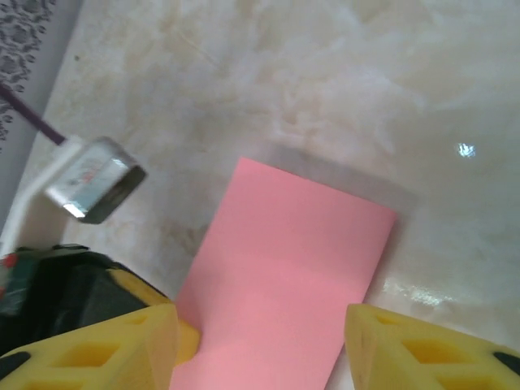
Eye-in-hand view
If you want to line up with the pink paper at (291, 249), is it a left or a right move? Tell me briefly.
Measured against the claw, the pink paper lies right.

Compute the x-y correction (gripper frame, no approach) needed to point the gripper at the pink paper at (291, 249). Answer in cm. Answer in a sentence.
It's 1.6 centimeters to the right and 2.6 centimeters down in the gripper's frame.

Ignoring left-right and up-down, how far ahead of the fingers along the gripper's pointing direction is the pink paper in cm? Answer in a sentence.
Measured along the approach axis, the fingertips are short of the pink paper by 7.3 centimeters.

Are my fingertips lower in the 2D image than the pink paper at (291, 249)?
Yes.

